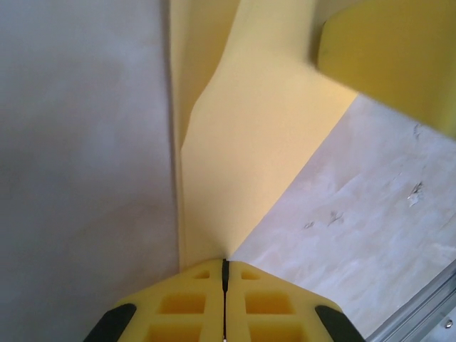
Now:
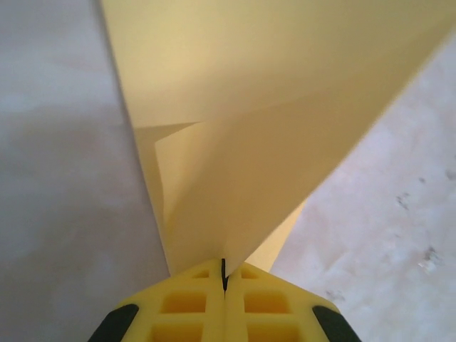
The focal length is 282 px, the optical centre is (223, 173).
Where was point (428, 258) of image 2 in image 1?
[416, 191]
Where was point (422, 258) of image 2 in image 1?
[411, 191]
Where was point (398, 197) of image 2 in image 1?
[416, 127]
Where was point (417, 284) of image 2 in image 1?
[400, 215]
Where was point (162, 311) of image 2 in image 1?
on the gripper
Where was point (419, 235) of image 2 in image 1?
[416, 168]
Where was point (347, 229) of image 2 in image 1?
[365, 150]
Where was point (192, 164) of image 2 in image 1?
[233, 27]
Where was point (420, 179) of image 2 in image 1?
hidden
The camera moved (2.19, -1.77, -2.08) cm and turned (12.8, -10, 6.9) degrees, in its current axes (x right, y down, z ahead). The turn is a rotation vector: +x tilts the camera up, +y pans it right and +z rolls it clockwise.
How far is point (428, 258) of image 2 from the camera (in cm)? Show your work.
In image 1: (416, 191)
Lens distortion: small
With the camera's turn undone = (416, 191) rotated by (-12.8, 10, -6.9) degrees = (513, 233)
Parallax in x = 513 - 428 = 85 px
Pixels from centre = 513 - 223 = 290 px
Depth = (focal length * move right - pixels from centre * move ahead) / parallax = (282 * 2.19 - 290 * (-2.08)) / 85 = (617.58 - (-603.2)) / 85 = 1220.78 / 85 = 14.4 cm
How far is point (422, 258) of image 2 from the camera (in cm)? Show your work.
In image 1: (411, 191)
Lens distortion: small
With the camera's turn undone = (411, 191) rotated by (-12.8, 10, -6.9) degrees = (506, 233)
Parallax in x = 506 - 422 = 84 px
Pixels from centre = 506 - 223 = 283 px
Depth = (focal length * move right - pixels from centre * move ahead) / parallax = (282 * 2.19 - 283 * (-2.08)) / 84 = (617.58 - (-588.64)) / 84 = 1206.22 / 84 = 14.4 cm
